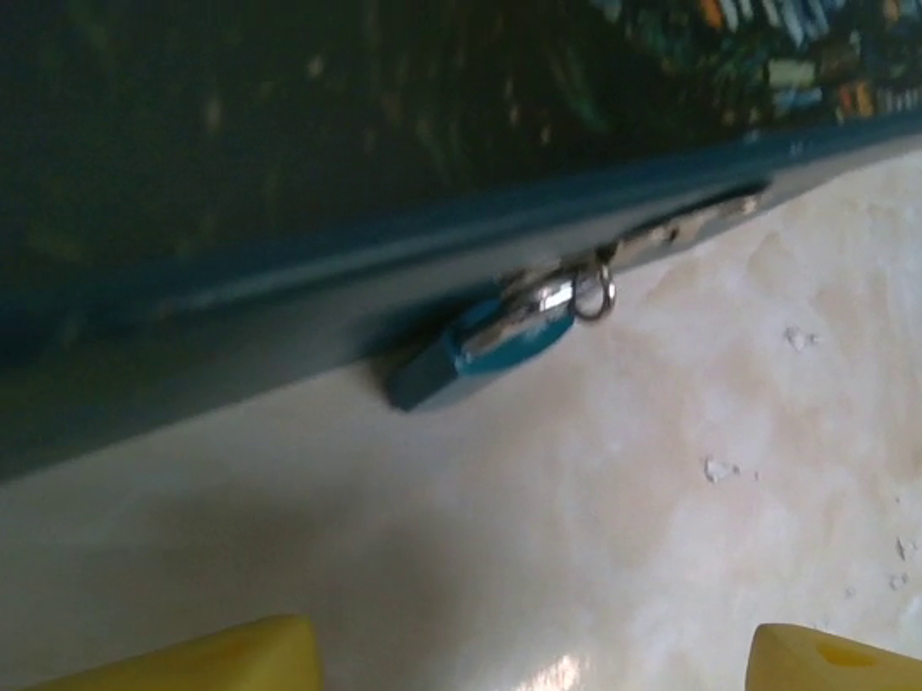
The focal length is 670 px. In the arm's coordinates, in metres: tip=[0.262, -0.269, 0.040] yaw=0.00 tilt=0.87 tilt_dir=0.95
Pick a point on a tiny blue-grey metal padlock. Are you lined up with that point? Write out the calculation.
Tiny blue-grey metal padlock: pixel (482, 350)
Going straight down, the gripper lands at: (447, 634)
Error right in the picture ≈ -0.011 m, after correcting for the viewing angle (in raw pixels, the point is right of the landing spot)
Error up in the picture ≈ 0.042 m
Picture right, in the arm's axes = (cos(yaw), sin(yaw)) = (cos(0.00), sin(0.00)) = (1.000, 0.000)
Picture up, in the arm's axes = (-sin(yaw), cos(yaw)) = (0.000, 1.000)
Move = error right × picture right + error up × picture up = -0.011 × (1.000, 0.000) + 0.042 × (0.000, 1.000) = (-0.011, 0.042) m
Target = tip + move = (0.262, -0.269) + (-0.011, 0.042) = (0.251, -0.227) m
Length of the move = √((-0.011)² + 0.042²) = 0.043 m
Lined up (within 0.02 m)? 0.043 ≥ 0.02, so no
